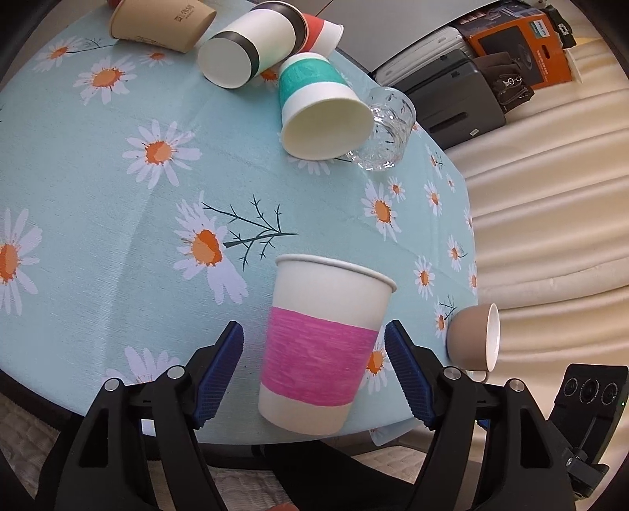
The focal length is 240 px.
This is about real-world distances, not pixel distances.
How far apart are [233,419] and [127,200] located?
0.153 m

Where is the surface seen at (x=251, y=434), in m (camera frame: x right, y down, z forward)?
(-0.043, 0.116, 0.131)

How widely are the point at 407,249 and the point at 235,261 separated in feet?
0.661

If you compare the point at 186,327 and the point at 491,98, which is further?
the point at 491,98

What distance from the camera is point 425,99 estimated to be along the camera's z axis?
2.779 feet

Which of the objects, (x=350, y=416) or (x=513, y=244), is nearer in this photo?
(x=350, y=416)

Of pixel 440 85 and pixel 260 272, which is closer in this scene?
pixel 260 272

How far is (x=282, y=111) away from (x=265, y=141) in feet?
0.095

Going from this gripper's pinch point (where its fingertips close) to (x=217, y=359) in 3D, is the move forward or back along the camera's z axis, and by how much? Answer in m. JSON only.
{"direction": "back", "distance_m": 0.046}

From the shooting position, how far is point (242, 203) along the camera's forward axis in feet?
0.523

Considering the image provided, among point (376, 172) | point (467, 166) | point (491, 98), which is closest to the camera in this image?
point (376, 172)

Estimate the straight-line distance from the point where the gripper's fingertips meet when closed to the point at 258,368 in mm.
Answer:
53

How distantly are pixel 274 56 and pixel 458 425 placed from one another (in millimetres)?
256

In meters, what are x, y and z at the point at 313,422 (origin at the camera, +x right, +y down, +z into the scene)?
(-0.001, 0.082, 0.105)

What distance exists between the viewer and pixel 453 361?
28.6cm

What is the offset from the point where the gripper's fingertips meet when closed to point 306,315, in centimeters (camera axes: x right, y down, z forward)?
(-0.4, -1.1, -2.3)

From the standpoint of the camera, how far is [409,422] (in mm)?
403

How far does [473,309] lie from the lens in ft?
0.948

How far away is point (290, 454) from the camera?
0.368 m

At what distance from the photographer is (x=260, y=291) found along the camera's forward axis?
15.7 cm

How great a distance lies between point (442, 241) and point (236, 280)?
1.036ft

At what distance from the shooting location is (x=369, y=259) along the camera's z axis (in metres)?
0.227

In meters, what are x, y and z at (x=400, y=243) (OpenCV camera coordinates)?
(0.096, -0.022, 0.265)

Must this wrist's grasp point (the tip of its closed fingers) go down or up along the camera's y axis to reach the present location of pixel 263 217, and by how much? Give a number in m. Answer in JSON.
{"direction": "up", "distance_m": 0.067}

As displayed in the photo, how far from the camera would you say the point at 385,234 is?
250mm

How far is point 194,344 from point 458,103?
1239 mm

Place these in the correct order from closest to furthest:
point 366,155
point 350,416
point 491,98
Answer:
point 350,416, point 366,155, point 491,98
